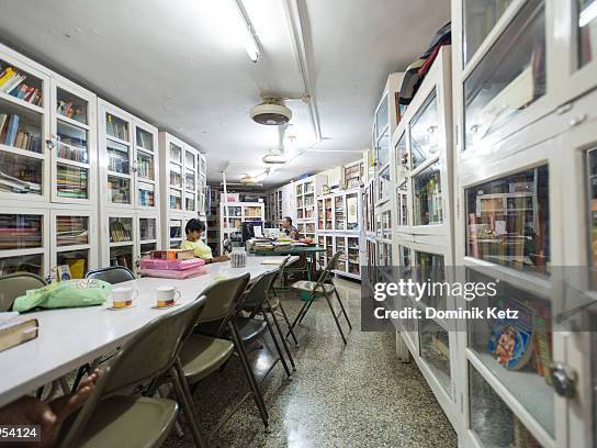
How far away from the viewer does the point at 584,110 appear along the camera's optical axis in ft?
1.68

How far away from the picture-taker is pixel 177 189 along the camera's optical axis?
4.00 m

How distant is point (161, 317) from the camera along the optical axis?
2.42ft

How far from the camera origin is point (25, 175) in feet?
6.76

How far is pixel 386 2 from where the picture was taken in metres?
1.63

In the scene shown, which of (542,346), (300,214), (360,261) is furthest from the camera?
(300,214)

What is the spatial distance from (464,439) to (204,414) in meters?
1.29

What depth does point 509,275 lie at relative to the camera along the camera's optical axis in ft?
2.60

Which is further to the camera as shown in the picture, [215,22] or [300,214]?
[300,214]

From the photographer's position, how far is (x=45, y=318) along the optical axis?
3.33 feet

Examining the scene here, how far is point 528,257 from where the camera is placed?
0.80 m

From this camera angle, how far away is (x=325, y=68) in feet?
7.60

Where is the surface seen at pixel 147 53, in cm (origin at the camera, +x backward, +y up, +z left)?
(-210, 132, 117)

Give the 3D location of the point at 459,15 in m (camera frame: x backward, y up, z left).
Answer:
(-1.04, 0.80, -0.62)

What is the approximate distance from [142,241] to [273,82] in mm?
2399

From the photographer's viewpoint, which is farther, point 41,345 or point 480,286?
point 480,286

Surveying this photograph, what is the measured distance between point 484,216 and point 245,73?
2.20m

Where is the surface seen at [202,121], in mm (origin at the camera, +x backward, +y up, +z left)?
(-3447, 1304, 1220)

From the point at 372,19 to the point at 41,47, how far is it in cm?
240

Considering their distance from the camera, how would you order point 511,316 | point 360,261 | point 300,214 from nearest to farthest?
point 511,316 → point 360,261 → point 300,214

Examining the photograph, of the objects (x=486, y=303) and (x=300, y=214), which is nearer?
(x=486, y=303)

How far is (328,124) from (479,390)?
127 inches

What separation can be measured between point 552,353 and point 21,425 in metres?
1.35
